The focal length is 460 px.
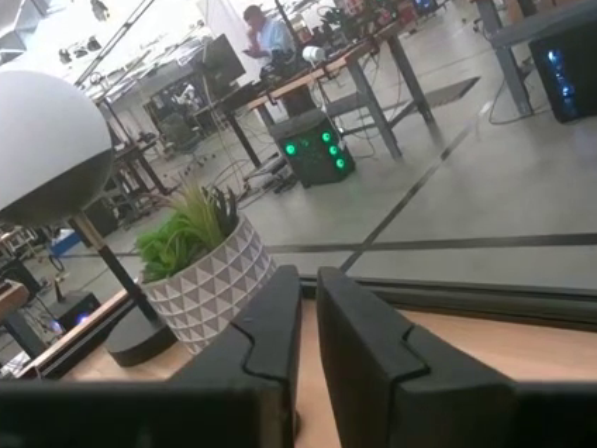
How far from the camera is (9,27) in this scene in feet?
11.38

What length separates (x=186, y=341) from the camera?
1.505ft

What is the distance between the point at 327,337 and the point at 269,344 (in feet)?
0.09

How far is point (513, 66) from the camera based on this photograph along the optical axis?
2.88m

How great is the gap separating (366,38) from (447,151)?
930 mm

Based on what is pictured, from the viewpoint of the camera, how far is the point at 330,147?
3305 mm

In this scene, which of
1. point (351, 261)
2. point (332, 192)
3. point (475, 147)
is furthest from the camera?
point (332, 192)

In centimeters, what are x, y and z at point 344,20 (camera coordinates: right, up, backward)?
(30.9, 138.6, -309.2)

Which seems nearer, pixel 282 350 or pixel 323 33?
pixel 282 350

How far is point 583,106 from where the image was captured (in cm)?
248.4

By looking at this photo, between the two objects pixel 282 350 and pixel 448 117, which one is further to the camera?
pixel 448 117

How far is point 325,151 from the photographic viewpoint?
333.5 cm

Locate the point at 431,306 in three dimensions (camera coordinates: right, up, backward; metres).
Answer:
(0.111, -0.069, -0.393)

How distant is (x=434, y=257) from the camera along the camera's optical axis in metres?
2.11

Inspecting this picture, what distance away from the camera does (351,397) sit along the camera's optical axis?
0.09 metres

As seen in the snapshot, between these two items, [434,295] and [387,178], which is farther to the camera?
[387,178]

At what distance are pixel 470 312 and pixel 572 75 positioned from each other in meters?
2.58

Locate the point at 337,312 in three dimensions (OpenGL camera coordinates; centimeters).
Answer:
(0.7, -1.6, -8.2)

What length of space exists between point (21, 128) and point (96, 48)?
3747 millimetres

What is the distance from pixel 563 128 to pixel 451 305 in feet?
8.50

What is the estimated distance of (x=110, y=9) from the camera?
140.22 inches

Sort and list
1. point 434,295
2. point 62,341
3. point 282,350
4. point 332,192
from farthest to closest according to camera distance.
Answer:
point 332,192
point 62,341
point 434,295
point 282,350

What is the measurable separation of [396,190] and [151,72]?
2.26 metres
